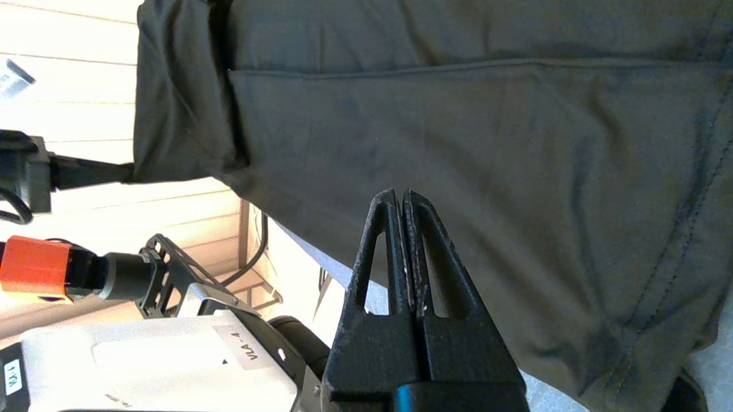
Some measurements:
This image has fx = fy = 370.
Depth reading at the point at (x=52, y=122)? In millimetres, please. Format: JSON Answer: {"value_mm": 1016}
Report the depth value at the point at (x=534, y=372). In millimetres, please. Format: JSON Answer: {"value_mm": 200}
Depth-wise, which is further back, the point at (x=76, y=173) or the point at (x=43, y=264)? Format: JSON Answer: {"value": "point at (x=43, y=264)"}
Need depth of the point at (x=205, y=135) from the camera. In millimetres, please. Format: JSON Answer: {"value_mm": 459}
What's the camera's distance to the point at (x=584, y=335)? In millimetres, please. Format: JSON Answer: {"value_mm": 176}
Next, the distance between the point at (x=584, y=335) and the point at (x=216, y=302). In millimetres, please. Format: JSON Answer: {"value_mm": 516}
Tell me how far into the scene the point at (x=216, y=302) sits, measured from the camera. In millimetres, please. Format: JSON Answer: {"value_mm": 561}
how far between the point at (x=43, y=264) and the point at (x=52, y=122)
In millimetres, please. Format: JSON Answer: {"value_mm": 694}
